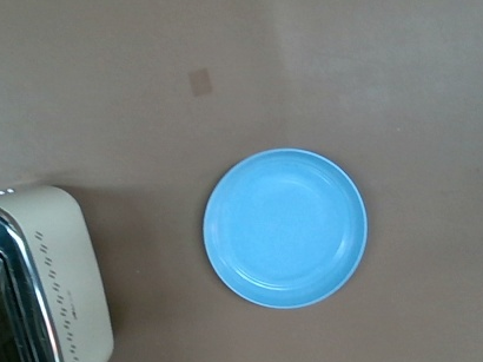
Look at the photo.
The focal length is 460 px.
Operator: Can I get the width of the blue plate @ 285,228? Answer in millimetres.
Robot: 199 millimetres.
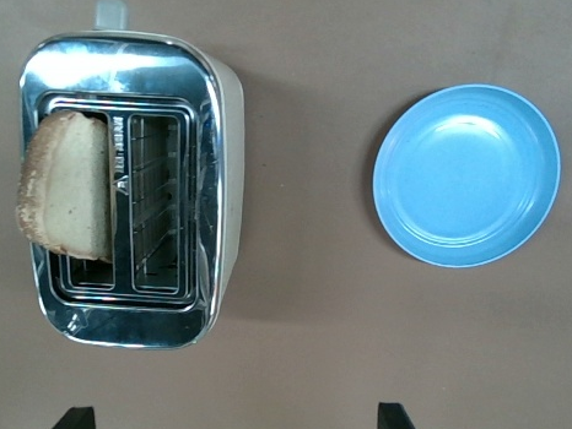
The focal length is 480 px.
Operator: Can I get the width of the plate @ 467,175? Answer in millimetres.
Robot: 197 millimetres.
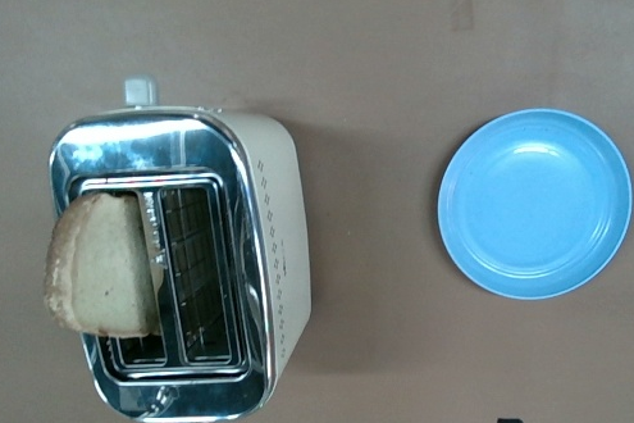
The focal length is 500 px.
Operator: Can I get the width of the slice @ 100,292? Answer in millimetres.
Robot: 74 millimetres.
